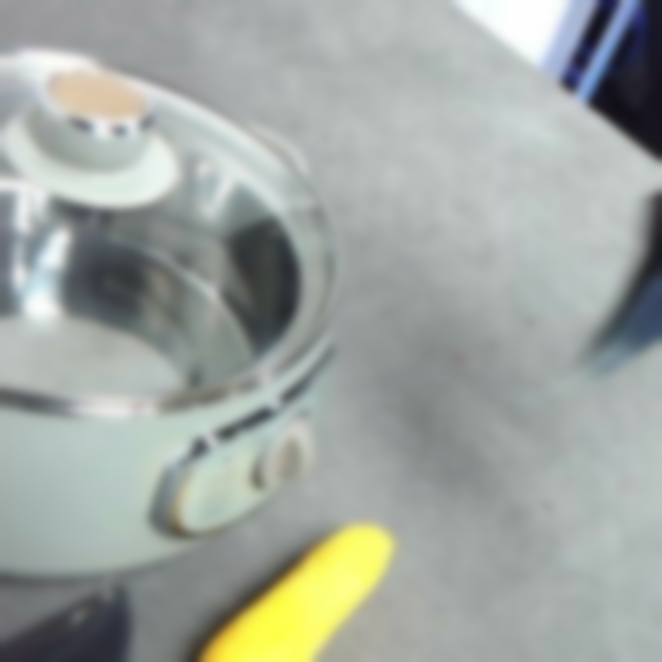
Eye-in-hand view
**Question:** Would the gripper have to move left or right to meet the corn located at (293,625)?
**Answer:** left

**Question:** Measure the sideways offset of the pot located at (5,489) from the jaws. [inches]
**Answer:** 6.7 left

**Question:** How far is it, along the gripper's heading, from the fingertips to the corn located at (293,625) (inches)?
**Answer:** 10.0

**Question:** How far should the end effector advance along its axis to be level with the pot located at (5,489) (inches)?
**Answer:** 8.4

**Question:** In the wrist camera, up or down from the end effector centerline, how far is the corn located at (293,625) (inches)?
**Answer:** 6.5 down

